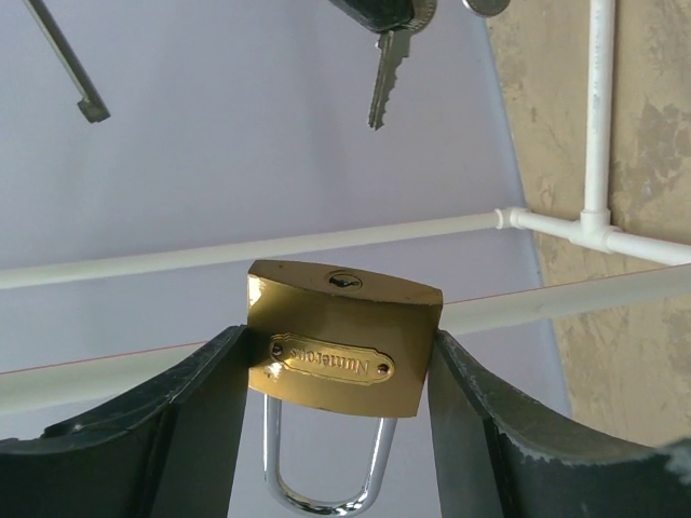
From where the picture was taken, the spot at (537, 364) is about 0.743 metres away.
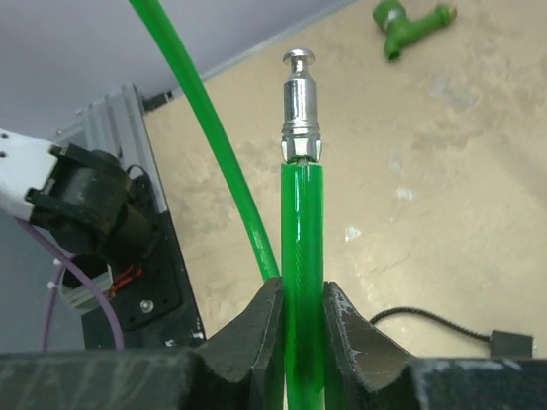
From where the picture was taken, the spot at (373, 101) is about 0.519 metres away.
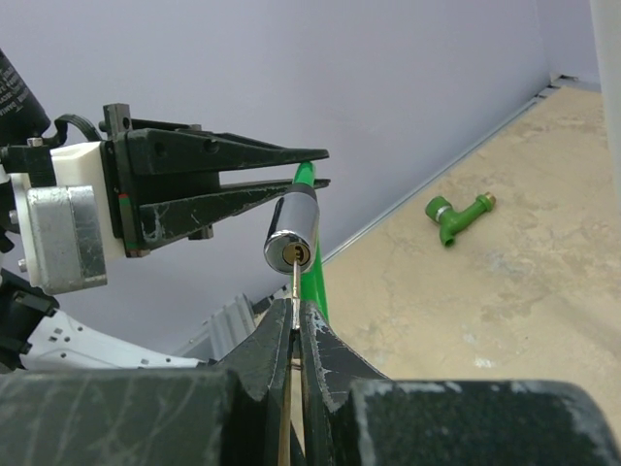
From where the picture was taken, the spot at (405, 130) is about 0.781 metres away.
